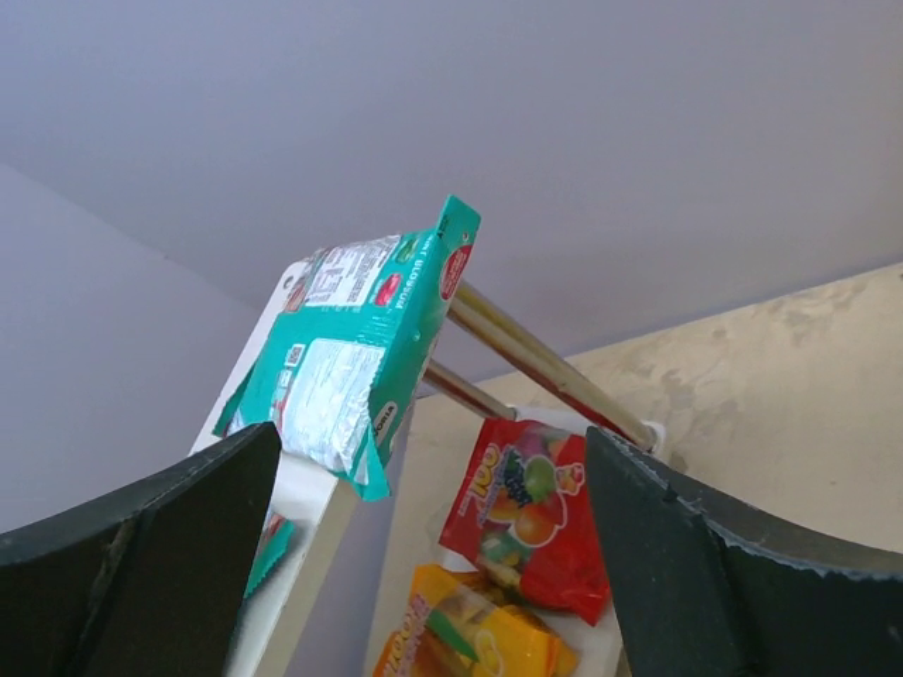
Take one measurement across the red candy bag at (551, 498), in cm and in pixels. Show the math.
True size ≈ 13.4 cm
Edges: (515, 592), (576, 434)
Size in the image = √((576 - 515)² + (592 - 434)²) = 169 px
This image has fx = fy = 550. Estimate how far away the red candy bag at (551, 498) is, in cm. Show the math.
Distance from the camera = focal length × true size / size in the image = 550 × 13.4 / 169 = 43.6 cm
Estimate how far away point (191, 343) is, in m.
0.632
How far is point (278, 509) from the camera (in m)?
0.273
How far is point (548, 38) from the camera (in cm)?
35.7
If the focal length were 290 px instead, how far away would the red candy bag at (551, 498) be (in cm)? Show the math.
Distance from the camera = focal length × true size / size in the image = 290 × 13.4 / 169 = 23.0 cm
